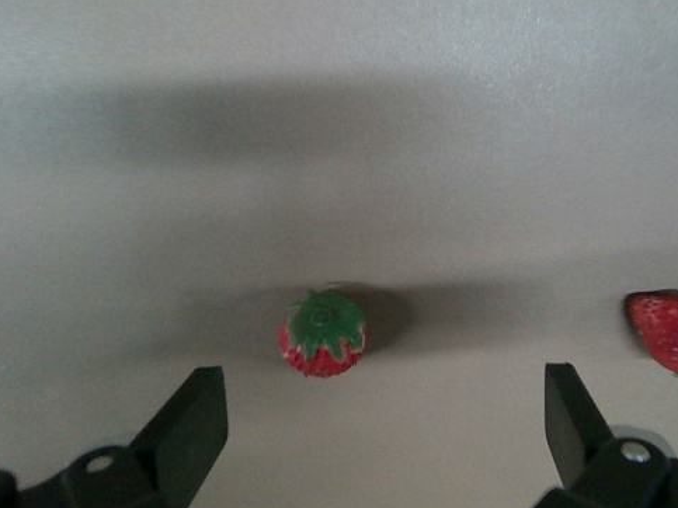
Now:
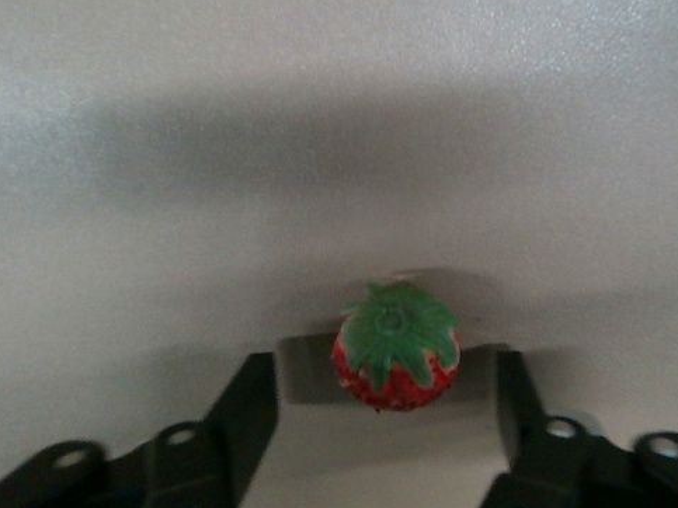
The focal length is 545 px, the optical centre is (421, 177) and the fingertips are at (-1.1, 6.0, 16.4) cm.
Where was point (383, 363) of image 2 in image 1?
[313, 344]
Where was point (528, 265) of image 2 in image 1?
[420, 286]
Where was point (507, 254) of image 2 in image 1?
[407, 275]
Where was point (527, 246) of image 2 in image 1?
[420, 273]
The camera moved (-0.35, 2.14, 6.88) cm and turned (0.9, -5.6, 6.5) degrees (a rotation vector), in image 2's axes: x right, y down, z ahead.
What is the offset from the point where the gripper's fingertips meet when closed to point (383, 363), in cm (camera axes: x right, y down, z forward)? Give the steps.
In image 1: (313, 344)
Lens distortion: small
With the camera's turn undone = (313, 344) rotated by (-0.9, 5.6, -6.5) degrees = (387, 359)
Parallax in x = 387 - 383 = 4 px, too small to triangulate
Depth by eye ≈ 13.1 cm
Right of the camera = (x - centre x) * depth / focal length = (383 - 421) * 13.1 / 545 = -0.9 cm
Down from the camera = (y - centre y) * depth / focal length = (363 - 177) * 13.1 / 545 = 4.5 cm
From the fingertips = (right, down, depth) - fingertips = (-0.9, 4.5, 13.1) - (-1.1, 6.0, 16.4) = (0.2, -1.5, -3.3) cm
Between the fingers? no
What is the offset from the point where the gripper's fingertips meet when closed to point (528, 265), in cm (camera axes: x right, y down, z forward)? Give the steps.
In image 1: (420, 286)
Lens distortion: small
With the camera's turn undone = (420, 286) rotated by (-0.9, 5.6, -6.5) degrees = (486, 292)
Parallax in x = 486 - 528 = -42 px
Pixels from centre = 486 - 421 = 65 px
Depth = (focal length * move right - pixels from centre * move ahead) / parallax = (545 * (-0.35) - 65 * 6.88) / (-42) = (-190.75 - 447.2) / (-42) = -637.95 / (-42) = 15.2 cm
Right of the camera = (x - centre x) * depth / focal length = (528 - 421) * 15.2 / 545 = 3.0 cm
Down from the camera = (y - centre y) * depth / focal length = (265 - 177) * 15.2 / 545 = 2.5 cm
From the fingertips = (right, down, depth) - fingertips = (3.0, 2.5, 15.2) - (-1.1, 6.0, 16.4) = (4.1, -3.5, -1.2) cm
Between the fingers? no
